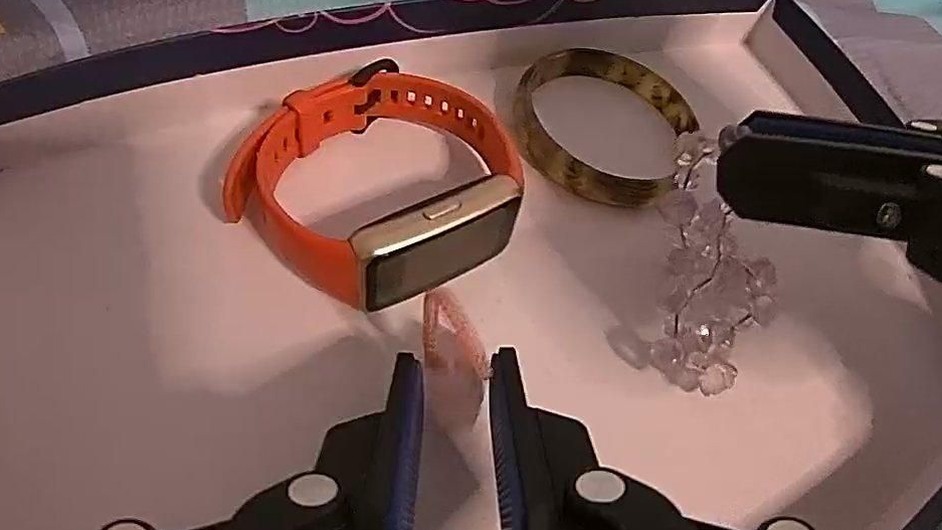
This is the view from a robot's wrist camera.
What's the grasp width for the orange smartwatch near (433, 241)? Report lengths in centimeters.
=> 6 centimeters
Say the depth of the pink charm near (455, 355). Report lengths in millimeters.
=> 132 millimeters
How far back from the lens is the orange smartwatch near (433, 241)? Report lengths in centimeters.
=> 13 centimeters
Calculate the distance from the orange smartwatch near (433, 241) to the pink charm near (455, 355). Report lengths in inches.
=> 1 inch
